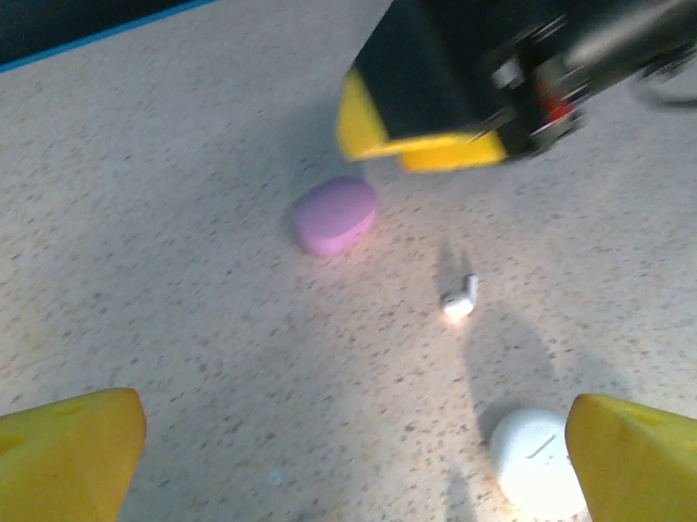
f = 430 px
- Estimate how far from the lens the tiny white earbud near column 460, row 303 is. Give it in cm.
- 25.4 cm
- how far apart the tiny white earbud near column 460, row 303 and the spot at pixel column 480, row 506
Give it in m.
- 0.106 m
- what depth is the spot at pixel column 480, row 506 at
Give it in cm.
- 20.5 cm
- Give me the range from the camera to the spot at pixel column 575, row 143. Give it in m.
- 0.353 m
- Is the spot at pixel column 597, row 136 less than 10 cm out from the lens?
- nope
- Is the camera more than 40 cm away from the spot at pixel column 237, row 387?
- nope
